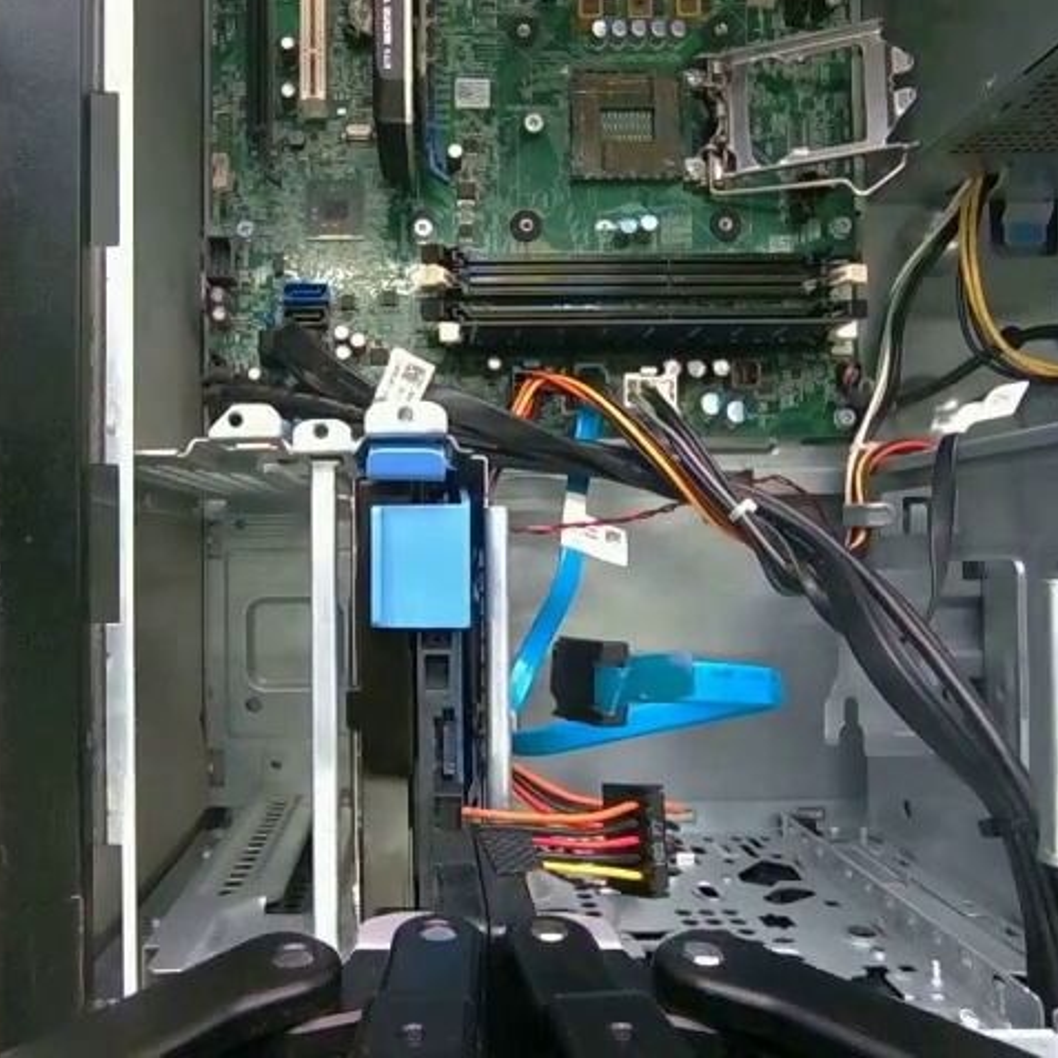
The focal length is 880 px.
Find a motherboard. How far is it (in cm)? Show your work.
Position in the image: (453, 176)
Edges: (209, 217), (855, 217)
Size in pixels = 855 − 209 = 646 px
True size ≈ 24.4 cm
Depth = focal length × true size / size in pixels = 880 × 24.4 / 646 = 33.2 cm
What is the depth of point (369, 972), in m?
0.11
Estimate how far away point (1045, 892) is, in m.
0.20
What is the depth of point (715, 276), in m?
0.32
